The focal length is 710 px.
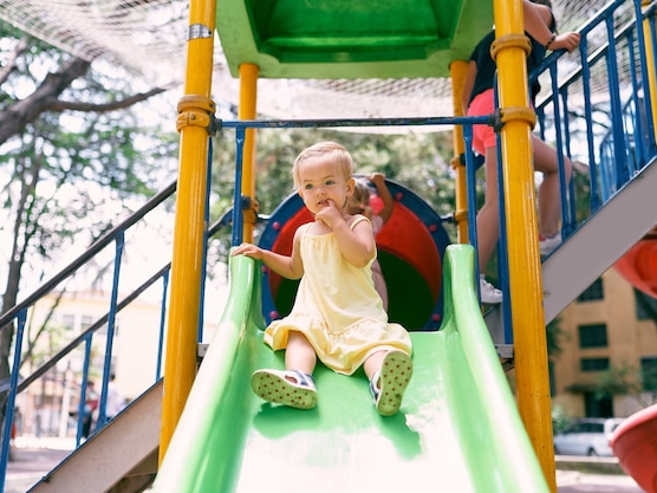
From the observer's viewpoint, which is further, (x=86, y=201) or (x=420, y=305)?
(x=86, y=201)

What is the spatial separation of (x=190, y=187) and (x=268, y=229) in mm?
1215

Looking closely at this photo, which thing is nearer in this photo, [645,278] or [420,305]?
[420,305]

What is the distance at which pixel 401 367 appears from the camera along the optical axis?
2.11m

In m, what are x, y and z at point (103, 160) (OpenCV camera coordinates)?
(-4.63, -1.78, 14.50)

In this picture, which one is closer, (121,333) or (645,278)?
(645,278)

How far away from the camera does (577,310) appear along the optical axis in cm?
3376

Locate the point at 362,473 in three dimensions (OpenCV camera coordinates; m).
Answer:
(0.09, 0.62, 1.94)

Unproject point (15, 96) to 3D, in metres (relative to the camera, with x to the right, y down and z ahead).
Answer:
(-6.06, -2.91, 13.64)

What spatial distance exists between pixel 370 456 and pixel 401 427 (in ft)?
0.65

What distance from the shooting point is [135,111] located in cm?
1518

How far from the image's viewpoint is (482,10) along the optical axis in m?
4.35

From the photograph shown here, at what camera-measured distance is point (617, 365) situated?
100 feet

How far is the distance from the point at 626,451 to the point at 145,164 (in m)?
11.9

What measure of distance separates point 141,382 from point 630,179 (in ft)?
150

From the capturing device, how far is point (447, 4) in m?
4.57

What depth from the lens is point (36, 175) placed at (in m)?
14.2

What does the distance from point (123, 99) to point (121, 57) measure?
8812 mm

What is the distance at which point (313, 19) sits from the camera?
4710 mm

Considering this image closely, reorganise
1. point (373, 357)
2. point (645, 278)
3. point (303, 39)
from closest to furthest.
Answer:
point (373, 357) → point (303, 39) → point (645, 278)

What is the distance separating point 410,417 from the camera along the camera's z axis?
224 cm

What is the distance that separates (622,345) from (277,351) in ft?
105

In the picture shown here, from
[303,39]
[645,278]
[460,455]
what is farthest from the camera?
[645,278]
